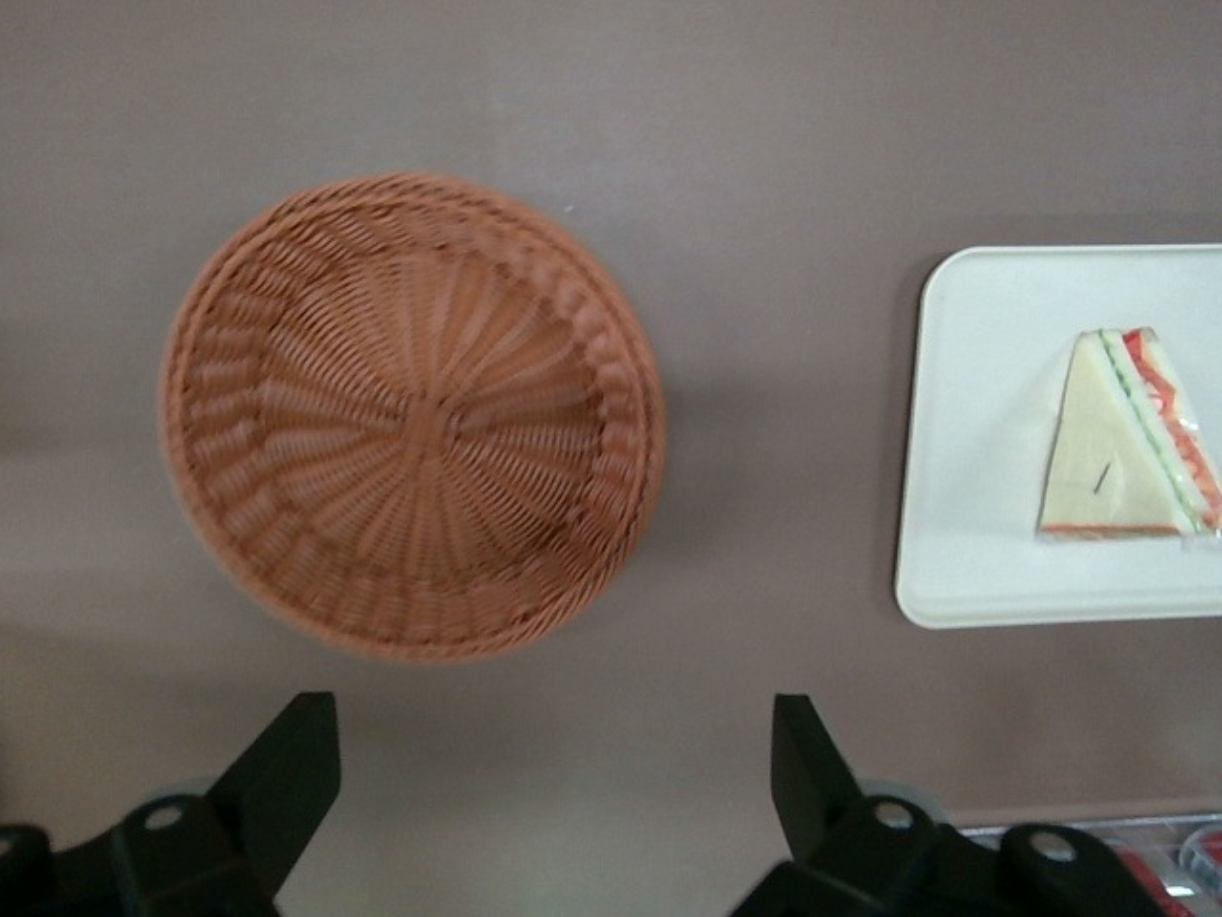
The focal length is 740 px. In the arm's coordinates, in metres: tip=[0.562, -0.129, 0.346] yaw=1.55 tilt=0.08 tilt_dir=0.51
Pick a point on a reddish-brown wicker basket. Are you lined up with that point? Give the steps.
Reddish-brown wicker basket: at (413, 421)
Spot straight below the gripper: (572, 431)
Gap right in the image ~ -0.102 m
Gap up in the image ~ 0.008 m
Image right, in the arm's axes = (cos(yaw), sin(yaw)) = (cos(1.55), sin(1.55)) = (0.021, 1.000)
Image up, in the arm's axes = (-sin(yaw), cos(yaw)) = (-1.000, 0.021)
Move = gap right * image right + gap up * image up = -0.102 * (0.021, 1.000) + 0.008 * (-1.000, 0.021) = (-0.010, -0.102) m
Goal = tip + move = (0.562, -0.129) + (-0.010, -0.102) = (0.552, -0.231) m
Distance to move = sqrt((-0.010)**2 + (-0.102)**2) = 0.102 m
Lined up (within 0.02 m)? 0.102 >= 0.02, so no
